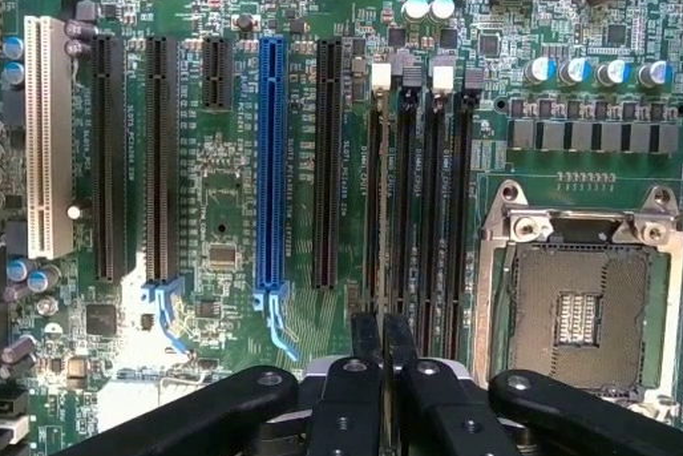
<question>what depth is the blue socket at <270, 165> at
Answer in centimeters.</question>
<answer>Close to 18.8 cm.</answer>
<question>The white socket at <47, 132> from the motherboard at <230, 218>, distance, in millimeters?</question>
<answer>Somewhere around 70 mm.</answer>
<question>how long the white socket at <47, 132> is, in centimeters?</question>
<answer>It's 8.4 cm long.</answer>
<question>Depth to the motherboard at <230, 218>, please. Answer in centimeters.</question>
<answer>The camera is 19.7 cm from the motherboard at <230, 218>.</answer>
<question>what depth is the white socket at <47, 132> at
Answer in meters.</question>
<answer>Approximately 0.181 m.</answer>
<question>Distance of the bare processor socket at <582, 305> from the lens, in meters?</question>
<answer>I'd estimate 0.194 m.</answer>
